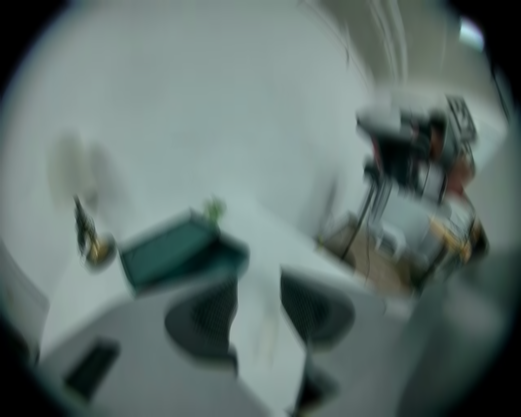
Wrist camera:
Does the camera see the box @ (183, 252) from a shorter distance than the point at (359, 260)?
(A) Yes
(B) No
(A)
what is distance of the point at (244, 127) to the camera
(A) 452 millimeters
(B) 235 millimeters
(A)
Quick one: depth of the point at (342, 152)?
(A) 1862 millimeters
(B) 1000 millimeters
(B)
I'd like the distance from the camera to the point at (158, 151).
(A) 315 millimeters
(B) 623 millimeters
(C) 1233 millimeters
(A)
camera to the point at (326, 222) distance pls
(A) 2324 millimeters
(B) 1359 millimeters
(B)
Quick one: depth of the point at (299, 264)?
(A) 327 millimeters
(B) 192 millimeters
(A)
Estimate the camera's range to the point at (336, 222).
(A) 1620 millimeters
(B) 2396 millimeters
(A)
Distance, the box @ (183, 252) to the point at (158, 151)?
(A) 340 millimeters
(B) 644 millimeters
(A)
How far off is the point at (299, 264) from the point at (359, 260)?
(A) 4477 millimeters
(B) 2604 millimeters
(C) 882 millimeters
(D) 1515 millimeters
(D)
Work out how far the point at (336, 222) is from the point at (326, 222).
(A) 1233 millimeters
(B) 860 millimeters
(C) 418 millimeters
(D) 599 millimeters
(C)
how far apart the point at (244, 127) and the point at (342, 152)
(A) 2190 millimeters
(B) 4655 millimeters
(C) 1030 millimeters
(C)
